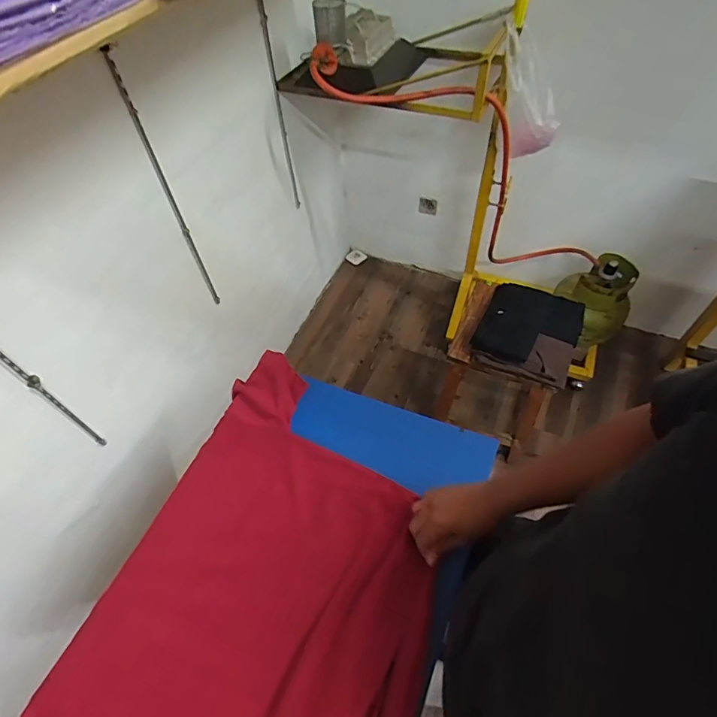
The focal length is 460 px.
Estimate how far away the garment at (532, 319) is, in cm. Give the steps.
Opposite edges: (484, 314), (577, 343)
Physical size ~ 26.5 cm
Size in the image = sqrt((577 - 484)**2 + (343 - 314)**2) = 97 px
Distance = focal length * physical size / size in the image = 460 * 26.5 / 97 = 125.7 cm
